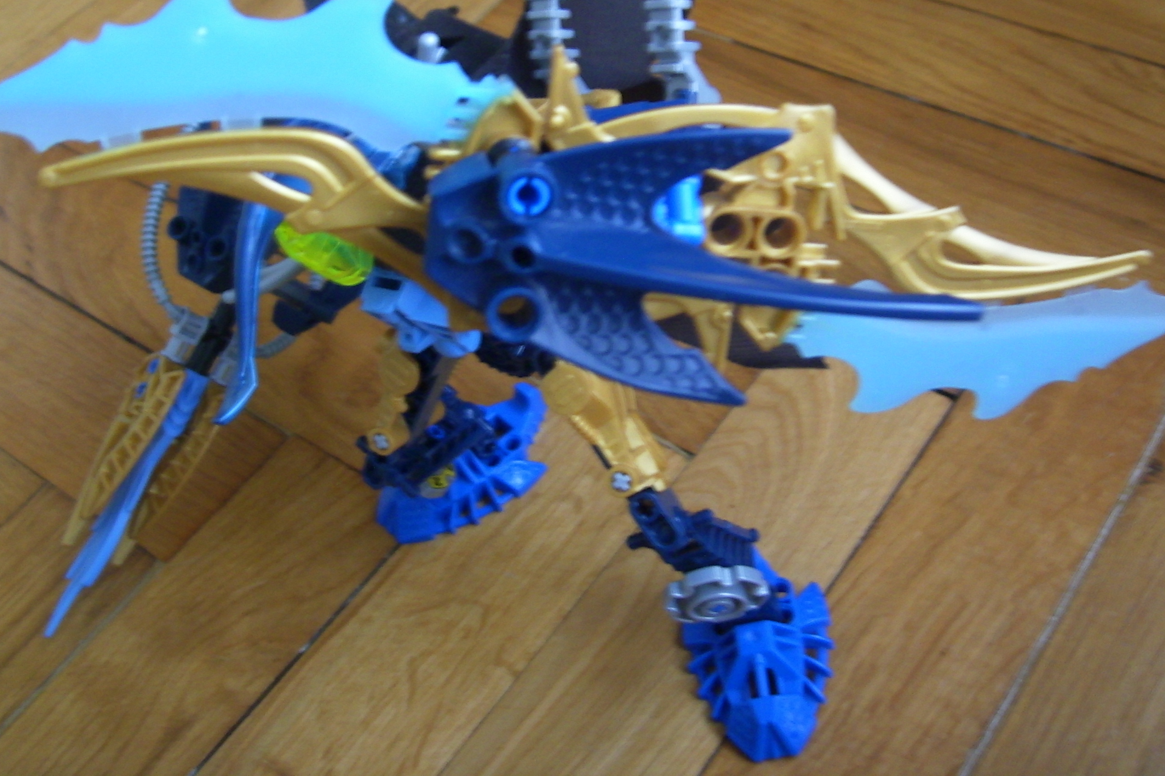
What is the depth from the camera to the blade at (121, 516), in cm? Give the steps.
Edges: (198, 373), (46, 637)
Physical size across the line of sight ≈ 8.1 cm
Size in the image = √((198 - 46)² + (637 - 373)²) = 305 px
Focal length ≈ 1290 px
Distance = focal length × physical size / size in the image = 1290 × 8.1 / 305 = 34.3 cm
